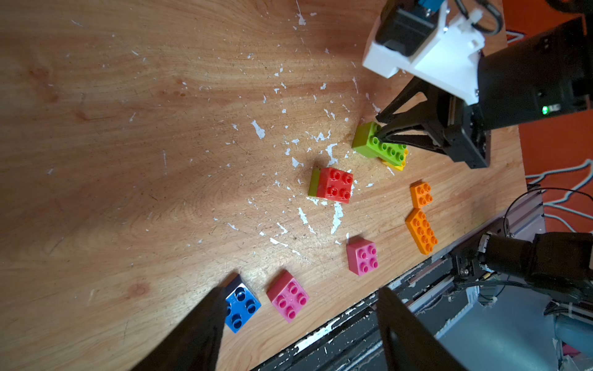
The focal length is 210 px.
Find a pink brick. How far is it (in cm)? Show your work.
Location: (287, 295)
Edges: (275, 283), (300, 310)
Span in pixels = sqrt((300 - 275)^2 + (310 - 283)^2) = 37 px
Actual span ≈ 3.7 cm
Distance from the camera = focal length * actual span / span in pixels = 210 * 3.7 / 37 = 21.0 cm
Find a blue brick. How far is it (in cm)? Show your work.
Location: (244, 304)
Edges: (225, 293), (250, 317)
Span in pixels = sqrt((250 - 225)^2 + (317 - 293)^2) = 35 px
Actual span ≈ 3.3 cm
Distance from the camera = focal length * actual span / span in pixels = 210 * 3.3 / 35 = 19.8 cm
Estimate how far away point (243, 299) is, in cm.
19.3
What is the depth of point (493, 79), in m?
0.164
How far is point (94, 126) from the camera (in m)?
0.169
